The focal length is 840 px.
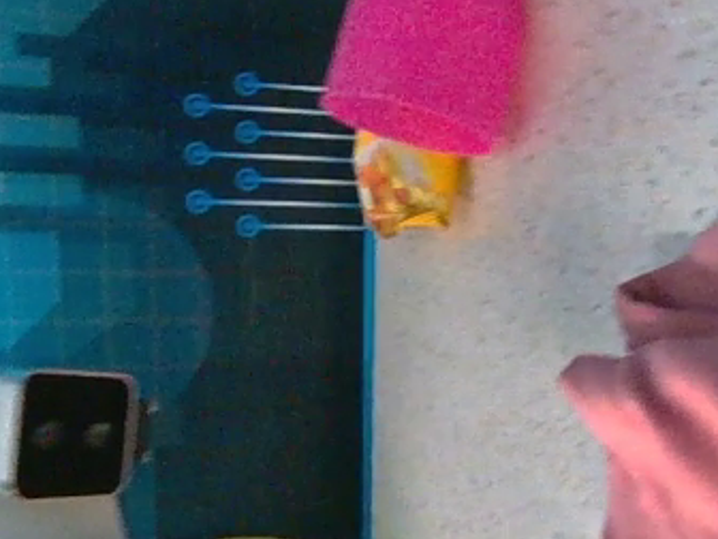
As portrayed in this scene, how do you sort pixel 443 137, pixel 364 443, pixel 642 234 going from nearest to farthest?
pixel 642 234 < pixel 443 137 < pixel 364 443

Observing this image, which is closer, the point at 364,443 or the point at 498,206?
the point at 498,206

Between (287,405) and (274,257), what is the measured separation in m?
0.123

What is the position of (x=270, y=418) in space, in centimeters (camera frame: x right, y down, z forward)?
(-7.4, 12.5, 69.9)

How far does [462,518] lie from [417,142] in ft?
0.679

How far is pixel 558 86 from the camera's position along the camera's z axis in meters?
0.355

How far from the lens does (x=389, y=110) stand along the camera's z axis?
39.6 cm

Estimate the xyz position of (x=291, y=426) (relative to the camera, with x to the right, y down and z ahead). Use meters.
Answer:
(-0.056, 0.133, 0.703)

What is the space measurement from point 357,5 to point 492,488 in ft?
0.781

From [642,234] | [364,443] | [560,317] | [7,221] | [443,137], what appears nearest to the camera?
[642,234]

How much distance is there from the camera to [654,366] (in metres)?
0.218

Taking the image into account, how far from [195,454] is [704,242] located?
52.3 centimetres

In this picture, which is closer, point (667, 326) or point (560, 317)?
point (667, 326)

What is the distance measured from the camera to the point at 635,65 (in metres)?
0.298

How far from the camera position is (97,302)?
0.663m

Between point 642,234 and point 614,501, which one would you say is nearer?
point 614,501

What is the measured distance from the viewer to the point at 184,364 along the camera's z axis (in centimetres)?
68.1

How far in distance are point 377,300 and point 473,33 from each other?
0.302m

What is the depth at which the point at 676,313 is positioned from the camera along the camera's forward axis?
0.801ft

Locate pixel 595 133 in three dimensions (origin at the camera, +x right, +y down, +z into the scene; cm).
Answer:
(9.1, -5.2, 32.4)

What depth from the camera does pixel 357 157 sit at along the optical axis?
0.526 meters

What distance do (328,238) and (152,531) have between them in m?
0.280

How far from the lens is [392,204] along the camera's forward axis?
50.7 centimetres
